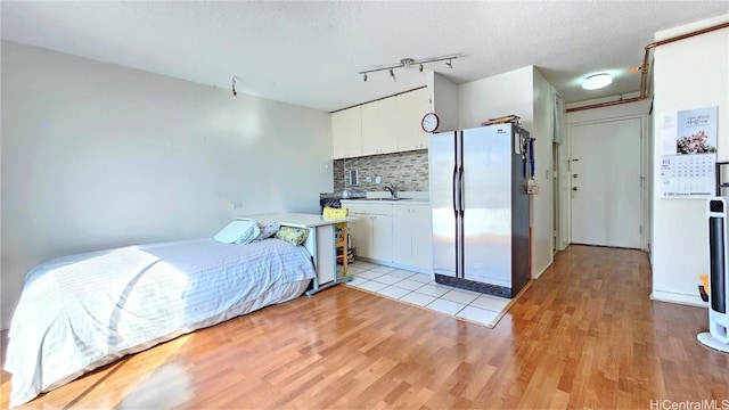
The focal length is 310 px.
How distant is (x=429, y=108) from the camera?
11.5ft

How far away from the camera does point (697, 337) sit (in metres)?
2.10

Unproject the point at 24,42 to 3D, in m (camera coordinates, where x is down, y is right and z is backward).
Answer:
(-1.34, -2.82, -2.55)

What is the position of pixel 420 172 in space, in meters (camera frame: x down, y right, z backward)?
(-0.47, 0.81, -4.42)

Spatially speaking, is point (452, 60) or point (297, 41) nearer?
point (297, 41)

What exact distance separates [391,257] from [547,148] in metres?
2.42

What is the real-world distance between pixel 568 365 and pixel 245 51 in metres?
3.42

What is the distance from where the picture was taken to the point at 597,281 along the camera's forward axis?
10.9ft

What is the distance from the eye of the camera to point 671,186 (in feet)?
8.67

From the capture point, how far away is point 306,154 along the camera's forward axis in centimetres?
477

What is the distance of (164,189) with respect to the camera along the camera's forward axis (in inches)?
130

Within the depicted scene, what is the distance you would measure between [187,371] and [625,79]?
216 inches

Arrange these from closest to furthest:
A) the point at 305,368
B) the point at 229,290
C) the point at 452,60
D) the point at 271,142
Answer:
the point at 305,368 → the point at 229,290 → the point at 452,60 → the point at 271,142

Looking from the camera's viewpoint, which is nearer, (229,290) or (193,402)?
(193,402)

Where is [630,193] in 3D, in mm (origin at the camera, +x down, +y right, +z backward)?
(-183, 4062, -4699)

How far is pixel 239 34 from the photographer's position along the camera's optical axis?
8.05ft

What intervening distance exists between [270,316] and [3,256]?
85.9 inches

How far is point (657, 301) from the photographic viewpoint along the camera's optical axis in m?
2.74

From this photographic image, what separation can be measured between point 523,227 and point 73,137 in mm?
4401

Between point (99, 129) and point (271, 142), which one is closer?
point (99, 129)

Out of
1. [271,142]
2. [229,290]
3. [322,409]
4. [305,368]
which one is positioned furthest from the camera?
[271,142]

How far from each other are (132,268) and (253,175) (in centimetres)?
202

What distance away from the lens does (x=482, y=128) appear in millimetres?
3002
